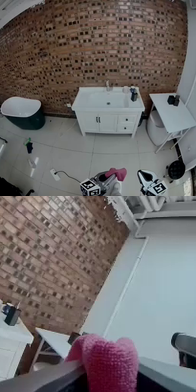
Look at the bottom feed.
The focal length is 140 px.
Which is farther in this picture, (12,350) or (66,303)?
(66,303)

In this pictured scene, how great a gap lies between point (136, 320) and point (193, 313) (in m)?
0.60

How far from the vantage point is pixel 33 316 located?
148.9cm

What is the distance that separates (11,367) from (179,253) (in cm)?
195.9

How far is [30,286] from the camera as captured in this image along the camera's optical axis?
1.41m

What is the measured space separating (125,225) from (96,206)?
63.3cm

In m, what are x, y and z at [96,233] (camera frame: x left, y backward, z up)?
(0.029, -1.790, 0.778)

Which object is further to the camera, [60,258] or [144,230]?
[144,230]

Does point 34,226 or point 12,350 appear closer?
point 12,350

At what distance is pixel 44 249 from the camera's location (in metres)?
1.41

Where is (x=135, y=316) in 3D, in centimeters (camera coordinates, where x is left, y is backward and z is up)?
(-40.3, -154.1, -25.7)

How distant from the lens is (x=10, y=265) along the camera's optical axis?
1.24 meters

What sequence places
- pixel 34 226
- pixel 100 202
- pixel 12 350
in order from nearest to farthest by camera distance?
pixel 12 350, pixel 34 226, pixel 100 202

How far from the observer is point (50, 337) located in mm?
1374

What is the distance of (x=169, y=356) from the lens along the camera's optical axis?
1.15 metres

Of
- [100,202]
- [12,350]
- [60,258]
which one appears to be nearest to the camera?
[12,350]

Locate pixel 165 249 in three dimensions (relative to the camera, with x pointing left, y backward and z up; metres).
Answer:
(-0.851, -1.640, 0.575)

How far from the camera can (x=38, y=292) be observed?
4.856ft

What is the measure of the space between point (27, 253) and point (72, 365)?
1.44 m

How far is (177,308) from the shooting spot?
1279mm

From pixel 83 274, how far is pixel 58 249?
452 mm

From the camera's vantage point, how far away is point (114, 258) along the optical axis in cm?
210.5

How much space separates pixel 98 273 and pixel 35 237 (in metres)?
0.93
